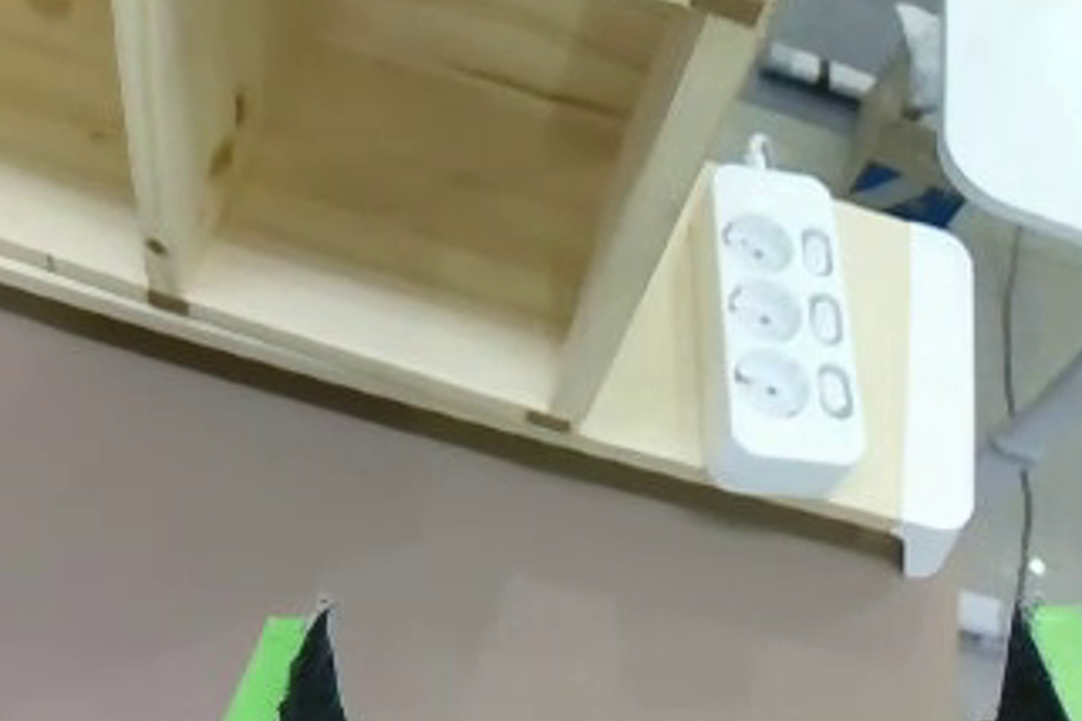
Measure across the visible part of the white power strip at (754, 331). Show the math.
Physical size ~ 7.4 cm
Opposite edges: (703, 335), (847, 326)
Apparent size = sqrt((847 - 703)**2 + (335 - 326)**2) = 144 px
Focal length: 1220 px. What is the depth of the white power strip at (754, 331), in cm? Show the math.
Depth = focal length * physical size / apparent size = 1220 * 7.4 / 144 = 62.7 cm
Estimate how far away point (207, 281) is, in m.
0.548
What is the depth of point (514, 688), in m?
0.554
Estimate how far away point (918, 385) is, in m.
0.647
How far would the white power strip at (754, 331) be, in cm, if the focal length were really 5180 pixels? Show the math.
Depth = focal length * physical size / apparent size = 5180 * 7.4 / 144 = 266.2 cm
